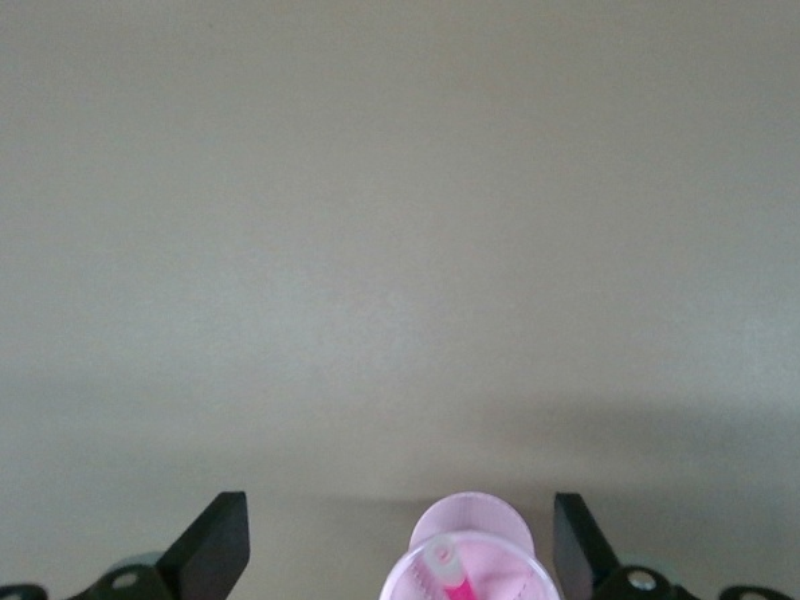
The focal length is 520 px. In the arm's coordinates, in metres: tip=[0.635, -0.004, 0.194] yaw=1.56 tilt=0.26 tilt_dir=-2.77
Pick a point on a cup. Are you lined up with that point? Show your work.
Cup: at (517, 599)
Where the gripper would land: (447, 462)
Gap right in the picture ~ 0.042 m
Gap up in the picture ~ -0.083 m
Picture right, in the arm's axes = (cos(yaw), sin(yaw)) = (cos(1.56), sin(1.56)) = (0.011, 1.000)
Picture up, in the arm's axes = (-sin(yaw), cos(yaw)) = (-1.000, 0.011)
Move = gap right * picture right + gap up * picture up = 0.042 * (0.011, 1.000) + (-0.083) * (-1.000, 0.011) = (0.083, 0.041) m
New position = tip + move = (0.635, -0.004) + (0.083, 0.041) = (0.718, 0.037) m
Distance to move = sqrt(0.083**2 + 0.041**2) = 0.093 m
Lined up (within 0.02 m)? 0.093 >= 0.02, so no
